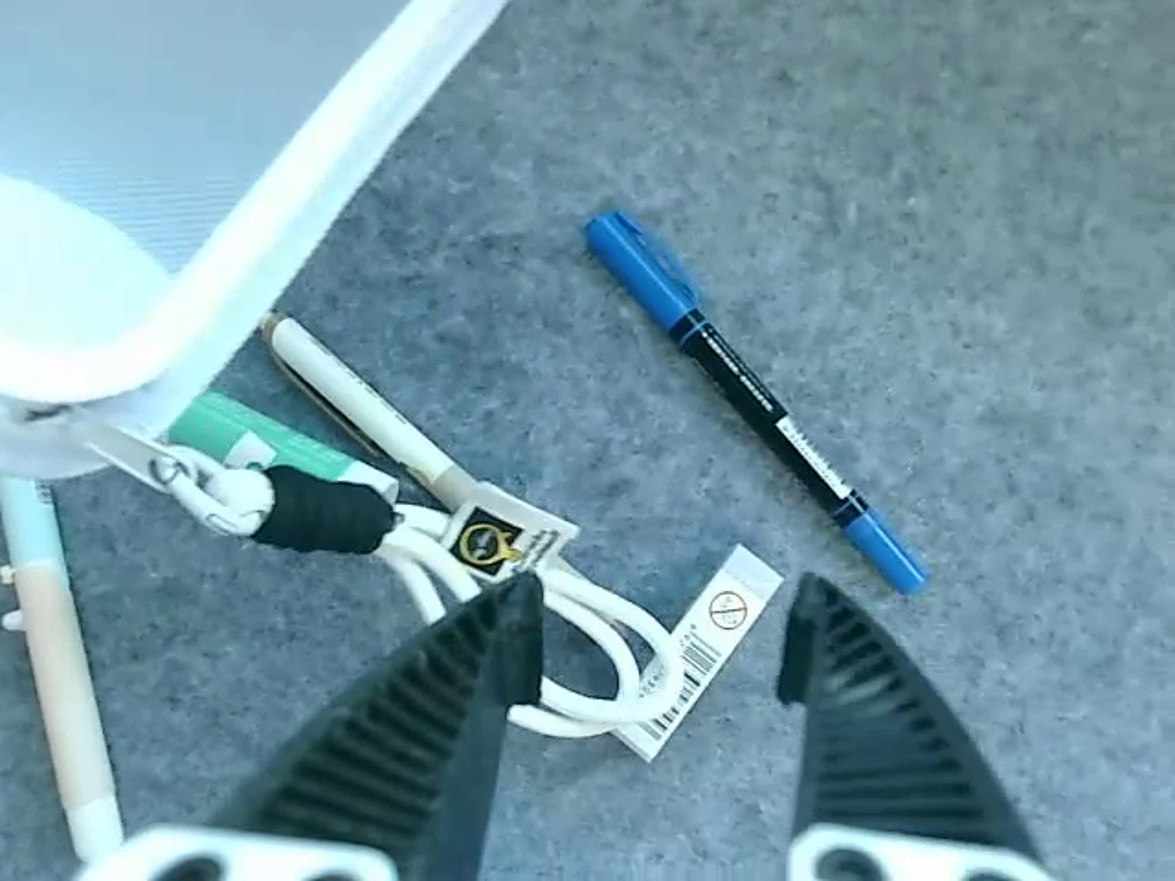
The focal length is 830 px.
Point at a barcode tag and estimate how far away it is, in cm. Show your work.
Location: (707, 634)
Endpoints: (676, 640), (719, 671)
Apparent size = √((719 − 676)² + (671 − 640)²) = 53 px
Actual size ≈ 1.4 cm
Distance = focal length × actual size ÷ apparent size = 830 × 1.4 ÷ 53 = 21.9 cm
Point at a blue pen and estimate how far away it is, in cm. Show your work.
Location: (753, 395)
Endpoints: (597, 216), (924, 581)
Apparent size = √((924 − 597)² + (581 − 216)²) = 490 px
Actual size ≈ 14.1 cm
Distance = focal length × actual size ÷ apparent size = 830 × 14.1 ÷ 490 = 23.9 cm
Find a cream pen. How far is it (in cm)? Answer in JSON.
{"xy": [358, 408], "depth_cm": 23.4}
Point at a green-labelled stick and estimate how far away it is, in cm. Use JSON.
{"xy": [239, 426], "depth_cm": 22.4}
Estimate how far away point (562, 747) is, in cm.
23.0
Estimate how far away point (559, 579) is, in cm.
21.9
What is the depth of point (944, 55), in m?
0.270
